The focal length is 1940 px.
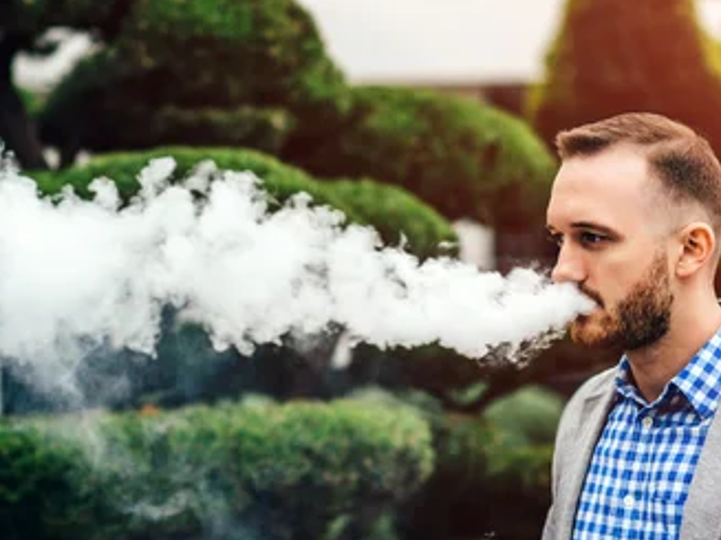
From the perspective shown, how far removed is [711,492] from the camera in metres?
2.70

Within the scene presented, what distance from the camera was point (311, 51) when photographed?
21.5 ft

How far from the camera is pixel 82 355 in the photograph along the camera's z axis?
514 cm

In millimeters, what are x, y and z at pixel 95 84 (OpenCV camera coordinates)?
(-882, -618, 6502)

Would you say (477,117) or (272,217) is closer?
(272,217)

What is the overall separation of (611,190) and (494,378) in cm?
427

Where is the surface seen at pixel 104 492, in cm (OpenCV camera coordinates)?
(-69, 60, 525)

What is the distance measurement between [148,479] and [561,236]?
2647mm

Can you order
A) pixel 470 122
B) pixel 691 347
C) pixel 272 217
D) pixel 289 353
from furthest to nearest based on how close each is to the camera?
pixel 470 122, pixel 289 353, pixel 272 217, pixel 691 347

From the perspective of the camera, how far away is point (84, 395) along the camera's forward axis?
18.5ft

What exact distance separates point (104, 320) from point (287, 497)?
0.99 meters

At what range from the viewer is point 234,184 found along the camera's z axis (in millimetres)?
5071

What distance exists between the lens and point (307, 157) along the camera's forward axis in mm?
6849

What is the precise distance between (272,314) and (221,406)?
1124 mm

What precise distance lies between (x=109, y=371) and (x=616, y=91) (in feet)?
23.7

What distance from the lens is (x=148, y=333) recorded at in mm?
4860

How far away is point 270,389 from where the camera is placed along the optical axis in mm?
6451

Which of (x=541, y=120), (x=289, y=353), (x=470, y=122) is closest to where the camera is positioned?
(x=289, y=353)

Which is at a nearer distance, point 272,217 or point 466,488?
point 272,217

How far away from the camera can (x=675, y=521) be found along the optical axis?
2.77 meters

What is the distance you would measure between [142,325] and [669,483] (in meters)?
2.27

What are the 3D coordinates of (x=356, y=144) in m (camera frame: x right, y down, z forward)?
(-0.02, -0.45, 6.88)

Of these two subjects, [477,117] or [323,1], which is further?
[323,1]
